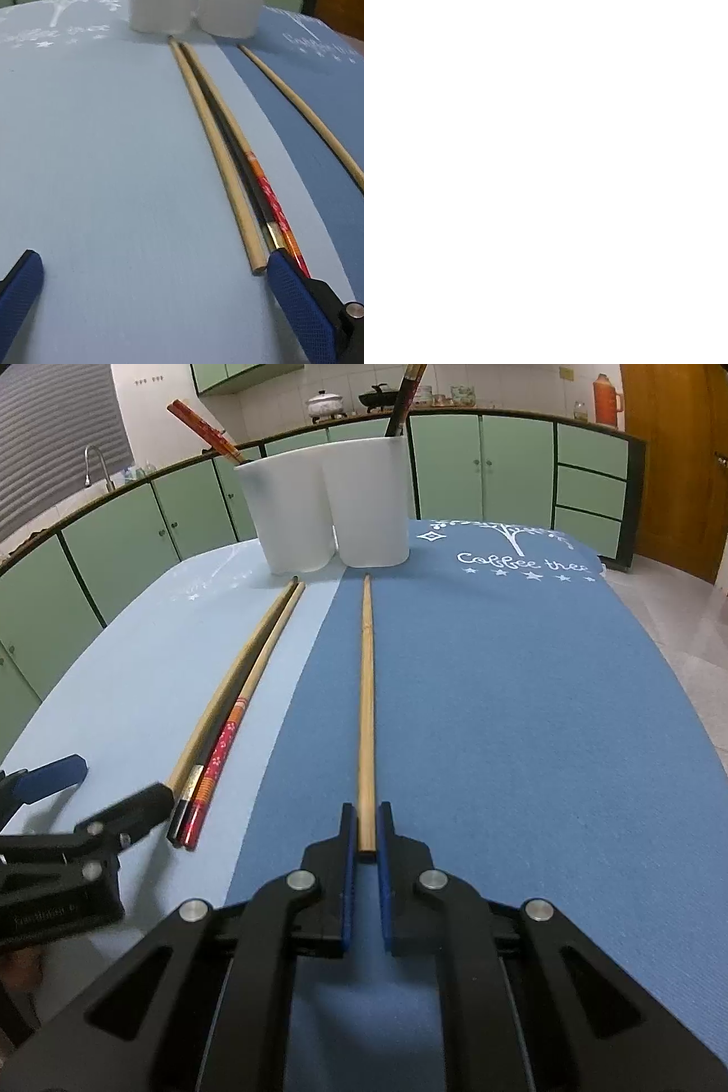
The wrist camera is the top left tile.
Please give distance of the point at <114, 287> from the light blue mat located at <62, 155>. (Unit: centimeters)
8.1 cm
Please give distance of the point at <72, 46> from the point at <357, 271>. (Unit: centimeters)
28.4 cm
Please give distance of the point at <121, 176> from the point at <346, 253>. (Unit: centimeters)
12.8 cm
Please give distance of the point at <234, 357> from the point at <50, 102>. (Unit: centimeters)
18.6 cm
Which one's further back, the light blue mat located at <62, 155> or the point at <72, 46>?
the point at <72, 46>
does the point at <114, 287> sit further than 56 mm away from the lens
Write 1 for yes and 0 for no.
1
